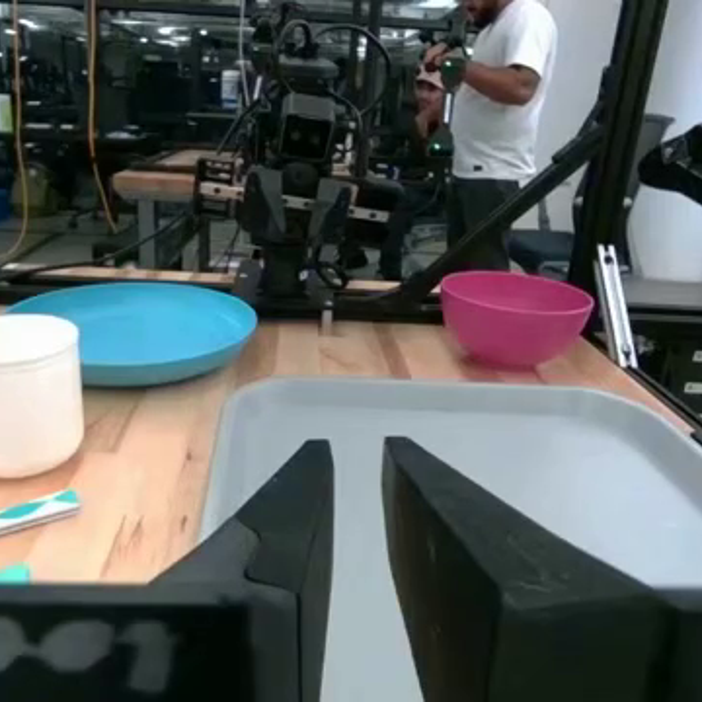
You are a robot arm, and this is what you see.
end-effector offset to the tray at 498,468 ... right 12.8 cm, then down 17.7 cm, then forward 30.8 cm
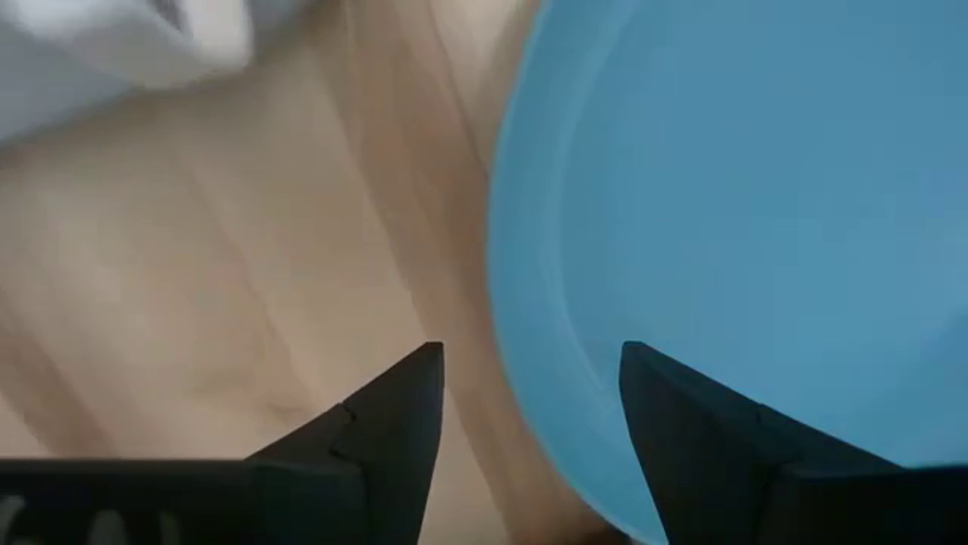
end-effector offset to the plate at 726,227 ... right 7.5 cm, then up 1.0 cm, then forward 7.3 cm
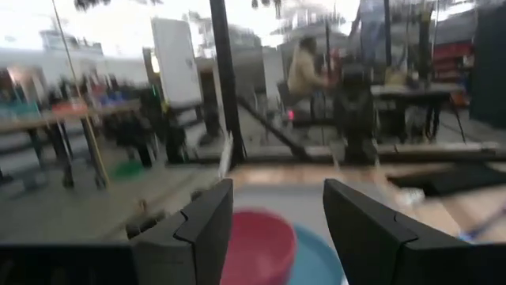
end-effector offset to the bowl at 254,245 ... left 0.9 cm, then down 20.1 cm, then forward 18.7 cm
